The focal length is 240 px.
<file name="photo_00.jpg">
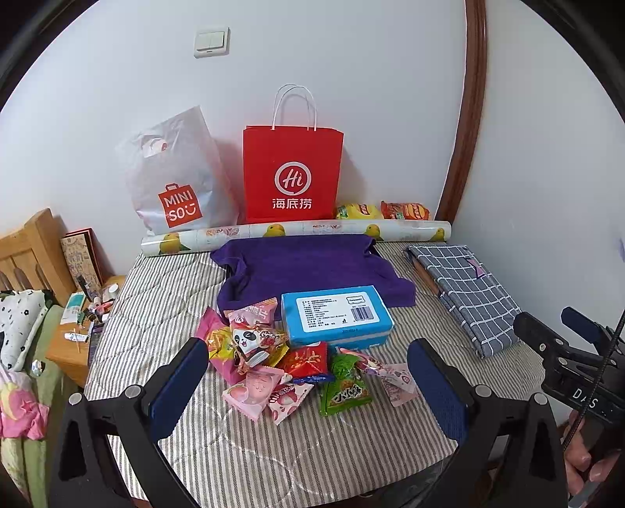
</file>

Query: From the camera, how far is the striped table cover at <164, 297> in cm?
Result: approx. 41.3 cm
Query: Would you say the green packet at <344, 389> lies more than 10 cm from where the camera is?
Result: yes
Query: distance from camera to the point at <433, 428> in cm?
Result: approx. 25.4 cm
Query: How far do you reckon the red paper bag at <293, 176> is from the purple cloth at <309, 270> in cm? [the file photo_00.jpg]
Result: approx. 22.1 cm
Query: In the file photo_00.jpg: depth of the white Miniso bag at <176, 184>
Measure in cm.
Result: approx. 44.1 cm
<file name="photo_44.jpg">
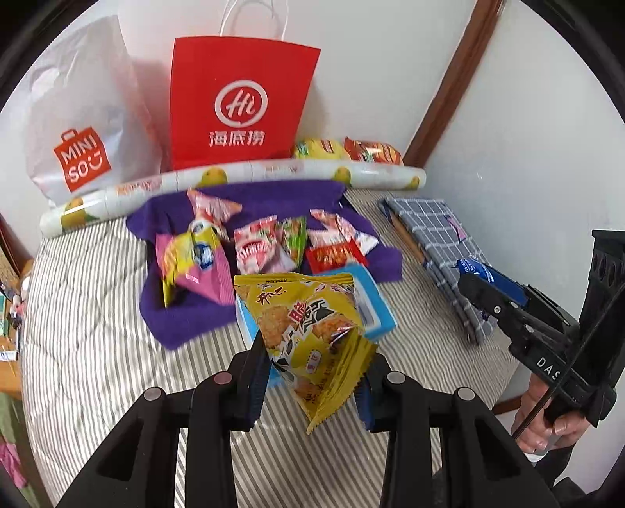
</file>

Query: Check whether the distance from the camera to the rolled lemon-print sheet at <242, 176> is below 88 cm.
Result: yes
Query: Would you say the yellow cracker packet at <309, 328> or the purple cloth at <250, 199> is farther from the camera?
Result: the purple cloth
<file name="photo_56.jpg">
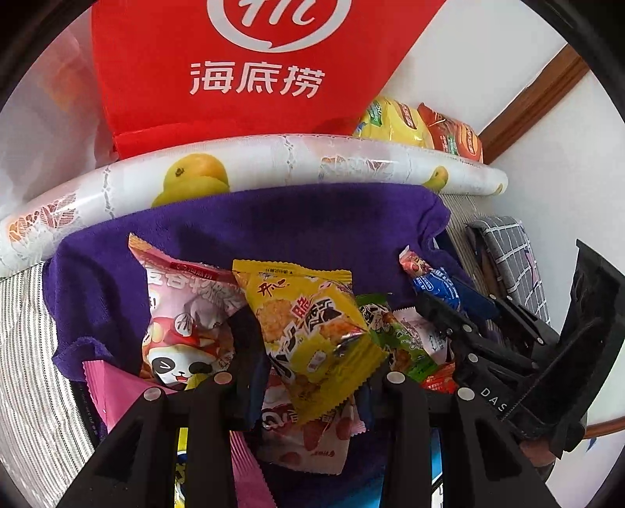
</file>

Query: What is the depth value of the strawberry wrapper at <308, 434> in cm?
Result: approx. 10.0 cm
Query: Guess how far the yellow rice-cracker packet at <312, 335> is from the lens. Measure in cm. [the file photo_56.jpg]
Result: approx. 8.6 cm
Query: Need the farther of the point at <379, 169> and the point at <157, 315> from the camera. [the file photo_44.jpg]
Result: the point at <379, 169>
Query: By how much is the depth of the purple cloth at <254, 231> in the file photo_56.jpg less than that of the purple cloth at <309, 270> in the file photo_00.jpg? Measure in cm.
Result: 34.5 cm
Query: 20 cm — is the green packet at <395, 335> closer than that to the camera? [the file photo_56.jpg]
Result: yes
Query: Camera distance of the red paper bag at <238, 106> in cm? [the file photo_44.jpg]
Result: approx. 30.2 cm
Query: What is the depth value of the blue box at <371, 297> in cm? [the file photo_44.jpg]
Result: approx. 26.3 cm
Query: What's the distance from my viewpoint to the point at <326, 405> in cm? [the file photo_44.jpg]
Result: approx. 8.2 cm
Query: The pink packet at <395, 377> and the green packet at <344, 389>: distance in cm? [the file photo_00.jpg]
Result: approx. 7.0 cm
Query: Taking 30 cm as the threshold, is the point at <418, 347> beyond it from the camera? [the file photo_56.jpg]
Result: no
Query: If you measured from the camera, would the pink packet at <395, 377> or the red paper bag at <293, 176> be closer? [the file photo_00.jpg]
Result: the pink packet
